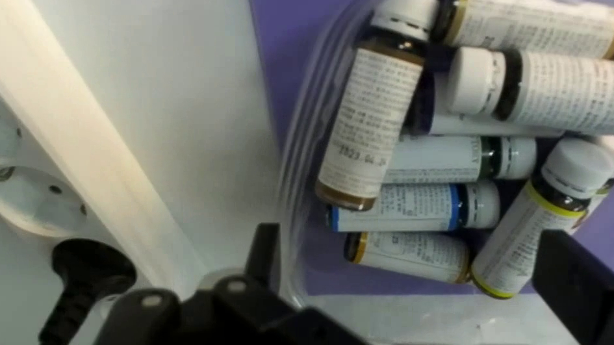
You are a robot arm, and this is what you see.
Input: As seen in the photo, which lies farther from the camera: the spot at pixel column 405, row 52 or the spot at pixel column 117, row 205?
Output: I think the spot at pixel column 117, row 205.
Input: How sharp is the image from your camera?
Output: It is a bit soft and grainy, so most of the small print can't be read clearly.
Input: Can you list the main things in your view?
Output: Small labelled bottles, a clear bin, a purple surface, a pale bar, black gripper parts
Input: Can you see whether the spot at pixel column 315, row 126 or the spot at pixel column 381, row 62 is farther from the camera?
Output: It would be the spot at pixel column 315, row 126.
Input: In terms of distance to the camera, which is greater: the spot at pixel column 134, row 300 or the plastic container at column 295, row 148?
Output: I think the plastic container at column 295, row 148.
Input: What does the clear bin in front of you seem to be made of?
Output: Transparent plastic
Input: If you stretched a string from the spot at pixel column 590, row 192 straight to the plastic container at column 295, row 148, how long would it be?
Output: Estimated: 12.1 cm.
